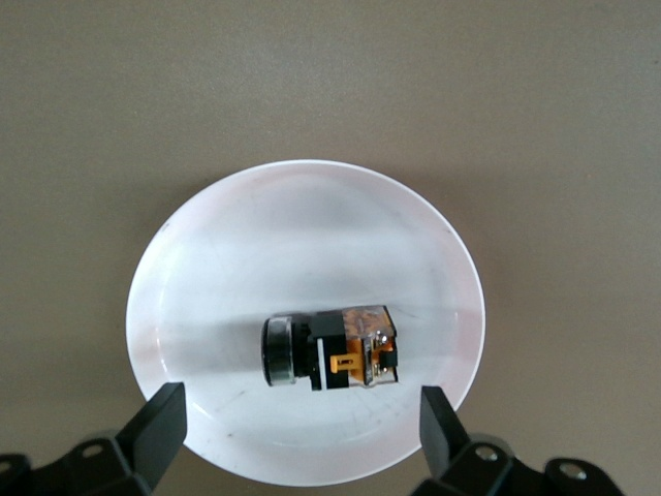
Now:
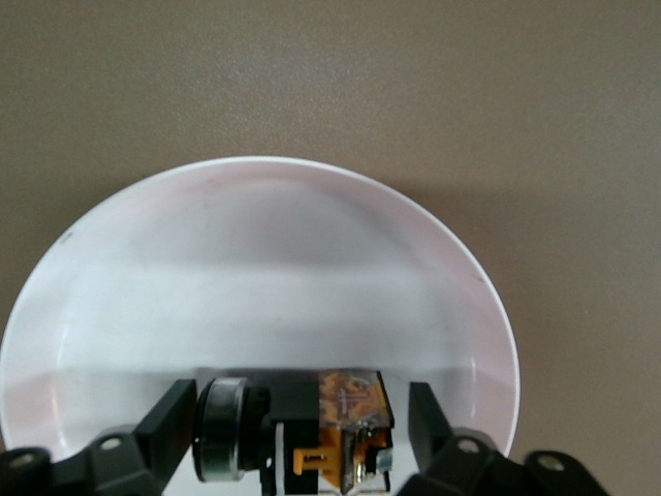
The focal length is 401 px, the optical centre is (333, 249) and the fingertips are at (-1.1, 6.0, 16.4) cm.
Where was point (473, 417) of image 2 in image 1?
[455, 334]
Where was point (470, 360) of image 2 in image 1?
[449, 292]
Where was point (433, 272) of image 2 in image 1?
[417, 230]
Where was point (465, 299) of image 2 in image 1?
[441, 248]
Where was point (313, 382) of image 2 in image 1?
[338, 315]
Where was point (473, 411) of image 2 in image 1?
[454, 329]
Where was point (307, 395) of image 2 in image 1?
[335, 322]
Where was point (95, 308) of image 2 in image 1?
[180, 277]
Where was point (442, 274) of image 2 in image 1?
[424, 231]
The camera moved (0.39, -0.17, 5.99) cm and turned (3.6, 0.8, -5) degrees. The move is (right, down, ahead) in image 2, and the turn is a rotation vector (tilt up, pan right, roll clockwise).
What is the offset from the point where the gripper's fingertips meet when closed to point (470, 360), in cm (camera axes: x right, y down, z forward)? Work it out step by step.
Same point in image 1: (449, 292)
Lens distortion: small
Without the rotation = (449, 292) rotated by (-3.6, -0.8, 5) degrees = (439, 327)
Disparity in y = 327 - 360 = -33 px
Pixels from centre = 327 - 249 = 78 px
Depth = (focal length * move down - pixels from centre * move ahead) / disparity = (401 * (-0.17) - 78 * 5.99) / (-33) = (-68.17 - 467.22) / (-33) = -535.39 / (-33) = 16.2 cm
Right of the camera = (x - centre x) * depth / focal length = (470 - 333) * 16.2 / 401 = 5.5 cm
Down from the camera = (y - centre y) * depth / focal length = (360 - 249) * 16.2 / 401 = 4.5 cm
Offset = (right, down, depth) - fingertips = (5.5, 4.5, 16.2) - (-1.1, 6.0, 16.4) = (6.6, -1.5, -0.2) cm
Between the fingers? no
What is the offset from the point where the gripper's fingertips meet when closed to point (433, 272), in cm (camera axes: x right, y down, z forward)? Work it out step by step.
Same point in image 1: (417, 230)
Lens distortion: small
Without the rotation = (417, 230) rotated by (-3.6, -0.8, 5) degrees = (411, 262)
Disparity in x = 411 - 433 = -22 px
Pixels from centre = 411 - 333 = 78 px
Depth = (focal length * move right - pixels from centre * move ahead) / disparity = (401 * 0.39 - 78 * 5.99) / (-22) = (156.39 - 467.22) / (-22) = -310.83 / (-22) = 14.1 cm
Right of the camera = (x - centre x) * depth / focal length = (433 - 333) * 14.1 / 401 = 3.5 cm
Down from the camera = (y - centre y) * depth / focal length = (272 - 249) * 14.1 / 401 = 0.8 cm
Offset = (right, down, depth) - fingertips = (3.5, 0.8, 14.1) - (-1.1, 6.0, 16.4) = (4.6, -5.2, -2.3) cm
Between the fingers? no
